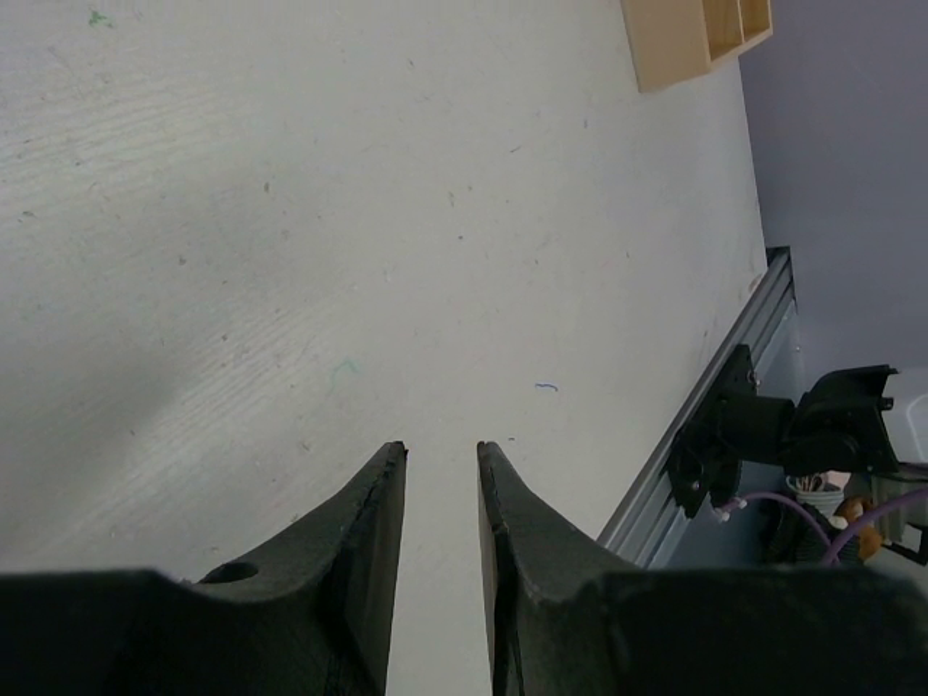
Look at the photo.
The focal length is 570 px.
> Is it a move to the right to line the TCP up with the wooden box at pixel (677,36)? Reply YES or NO.
YES.
> In this picture, how far from the camera is the wooden box in cm? Roughly is fine. Answer in a sentence.
Along the camera's viewing axis, the wooden box is 40 cm out.
